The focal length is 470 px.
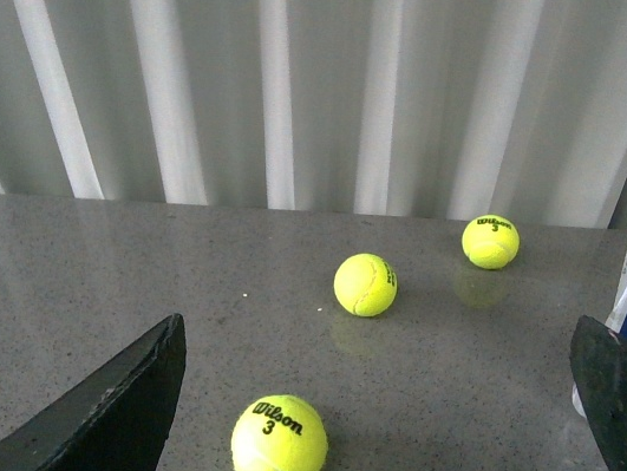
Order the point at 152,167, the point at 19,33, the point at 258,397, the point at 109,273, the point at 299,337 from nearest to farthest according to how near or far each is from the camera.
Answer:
1. the point at 258,397
2. the point at 299,337
3. the point at 109,273
4. the point at 19,33
5. the point at 152,167

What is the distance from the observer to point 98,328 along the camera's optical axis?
492 mm

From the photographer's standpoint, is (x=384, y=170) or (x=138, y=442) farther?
(x=384, y=170)

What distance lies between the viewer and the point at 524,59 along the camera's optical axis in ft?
1.871

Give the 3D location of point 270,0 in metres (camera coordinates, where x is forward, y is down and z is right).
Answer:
(0.564, -0.282, -0.051)

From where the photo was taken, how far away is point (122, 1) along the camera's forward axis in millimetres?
601

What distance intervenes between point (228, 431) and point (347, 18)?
48.9 cm

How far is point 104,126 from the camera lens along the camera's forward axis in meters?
0.687

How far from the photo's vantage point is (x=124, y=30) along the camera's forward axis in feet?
2.045

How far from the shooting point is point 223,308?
20.64 inches

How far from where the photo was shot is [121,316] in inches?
20.03

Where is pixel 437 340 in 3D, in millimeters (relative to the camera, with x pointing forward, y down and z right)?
(488, 110, 130)

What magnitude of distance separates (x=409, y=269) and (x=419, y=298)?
5.9 cm

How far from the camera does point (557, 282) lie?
583mm

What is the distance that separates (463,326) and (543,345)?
0.274 ft

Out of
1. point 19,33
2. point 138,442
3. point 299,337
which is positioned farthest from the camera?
point 19,33

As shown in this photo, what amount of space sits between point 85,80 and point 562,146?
26.35 inches

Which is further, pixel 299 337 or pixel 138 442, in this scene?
pixel 299 337

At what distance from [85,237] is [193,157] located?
18.3cm

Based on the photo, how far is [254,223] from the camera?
69.3 centimetres

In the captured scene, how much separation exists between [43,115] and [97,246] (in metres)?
0.231

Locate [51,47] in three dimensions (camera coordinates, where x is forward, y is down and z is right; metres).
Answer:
(0.601, -0.236, -0.329)

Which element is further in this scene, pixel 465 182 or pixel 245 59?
pixel 465 182
